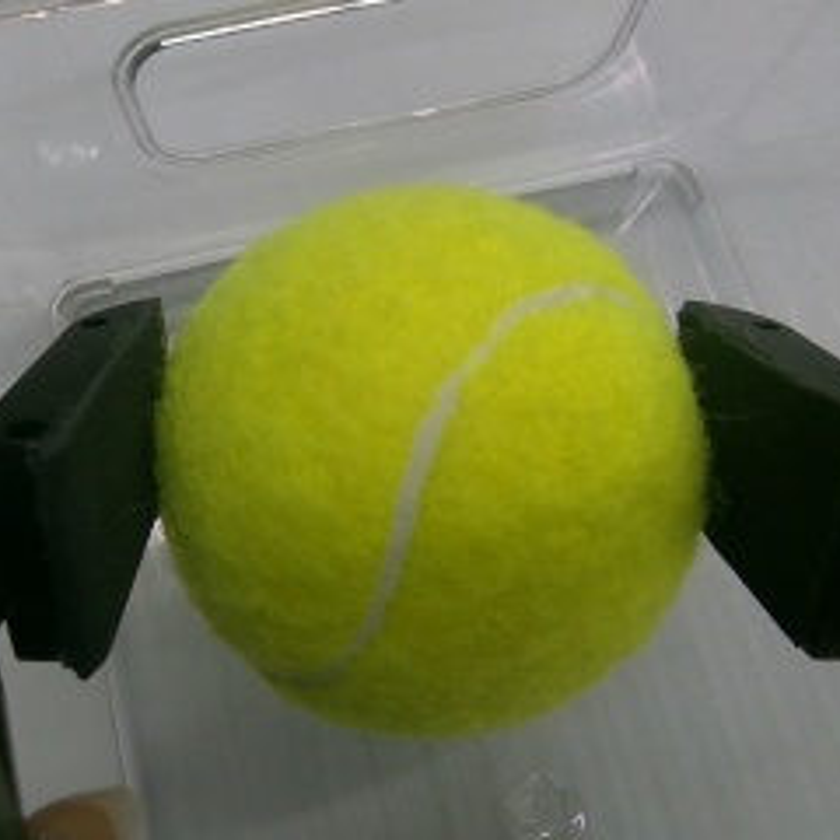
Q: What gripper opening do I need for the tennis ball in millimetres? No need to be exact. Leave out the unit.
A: 67
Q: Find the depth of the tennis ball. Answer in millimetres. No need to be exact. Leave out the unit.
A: 77
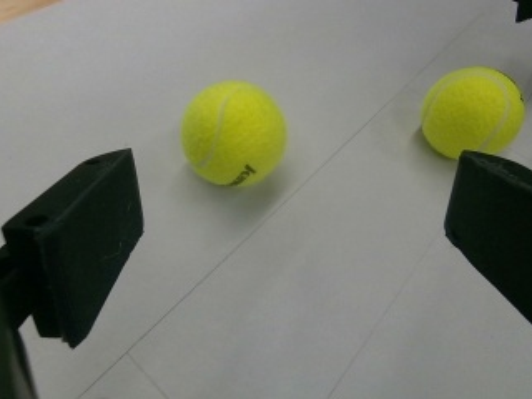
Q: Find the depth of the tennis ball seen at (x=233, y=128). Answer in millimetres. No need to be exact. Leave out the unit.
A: 200
